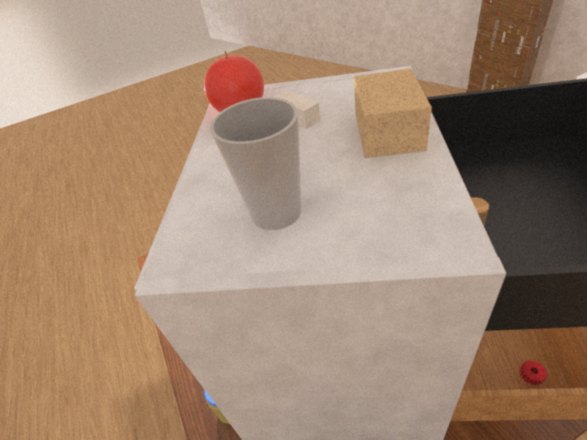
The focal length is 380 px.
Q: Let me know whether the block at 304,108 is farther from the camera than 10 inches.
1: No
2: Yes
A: 2
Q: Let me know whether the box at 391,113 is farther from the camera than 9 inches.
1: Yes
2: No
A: 1
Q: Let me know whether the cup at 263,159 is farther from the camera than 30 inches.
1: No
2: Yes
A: 1
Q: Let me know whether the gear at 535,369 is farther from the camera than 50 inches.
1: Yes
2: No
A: 2
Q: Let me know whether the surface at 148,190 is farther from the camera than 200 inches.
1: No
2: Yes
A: 1
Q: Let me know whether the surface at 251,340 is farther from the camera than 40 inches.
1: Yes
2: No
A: 2
